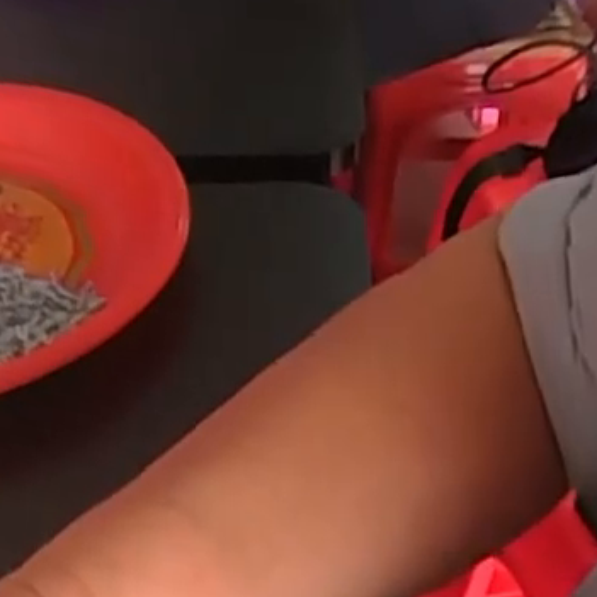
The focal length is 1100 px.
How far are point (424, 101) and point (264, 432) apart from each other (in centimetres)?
98.7

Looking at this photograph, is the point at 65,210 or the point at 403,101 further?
the point at 403,101

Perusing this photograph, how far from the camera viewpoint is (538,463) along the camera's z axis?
336 mm

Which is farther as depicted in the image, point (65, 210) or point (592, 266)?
point (65, 210)

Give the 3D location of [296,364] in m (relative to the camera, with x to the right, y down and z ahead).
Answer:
(-0.001, 0.020, 0.331)

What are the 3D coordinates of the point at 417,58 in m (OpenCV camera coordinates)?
(0.124, -0.252, 1.167)

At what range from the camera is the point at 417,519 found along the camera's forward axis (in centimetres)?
29.6

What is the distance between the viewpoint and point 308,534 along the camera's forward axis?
27.6cm

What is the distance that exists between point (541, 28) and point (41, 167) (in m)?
0.880

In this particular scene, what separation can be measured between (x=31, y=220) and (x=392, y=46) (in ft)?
2.281

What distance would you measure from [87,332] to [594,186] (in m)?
0.191

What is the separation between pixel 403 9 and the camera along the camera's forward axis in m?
1.076

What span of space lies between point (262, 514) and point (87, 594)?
5.3cm

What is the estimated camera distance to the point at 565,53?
113.0 cm

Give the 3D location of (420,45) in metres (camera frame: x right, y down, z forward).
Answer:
(0.126, -0.263, 1.153)

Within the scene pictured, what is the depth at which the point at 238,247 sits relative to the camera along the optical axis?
0.508m

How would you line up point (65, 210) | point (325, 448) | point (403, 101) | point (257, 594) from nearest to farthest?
point (257, 594) → point (325, 448) → point (65, 210) → point (403, 101)

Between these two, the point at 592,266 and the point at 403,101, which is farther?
the point at 403,101

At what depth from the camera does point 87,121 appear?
52.1cm

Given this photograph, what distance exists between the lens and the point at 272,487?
280 mm

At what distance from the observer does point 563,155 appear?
972 millimetres

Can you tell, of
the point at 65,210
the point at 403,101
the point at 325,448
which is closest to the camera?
the point at 325,448
